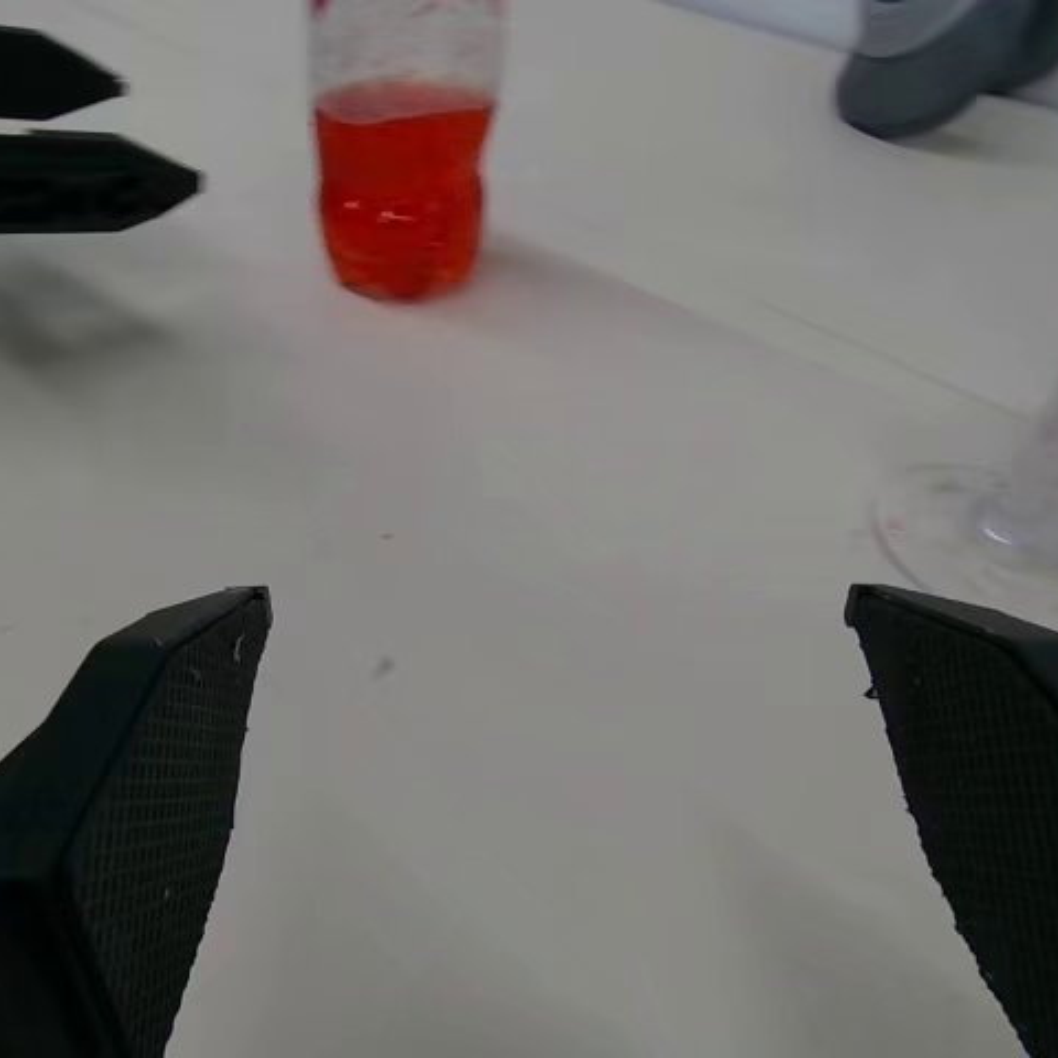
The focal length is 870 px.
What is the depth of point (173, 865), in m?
0.072
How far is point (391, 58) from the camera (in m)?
0.277
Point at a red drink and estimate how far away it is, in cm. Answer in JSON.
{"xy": [402, 142], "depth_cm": 28.8}
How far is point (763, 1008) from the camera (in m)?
0.124
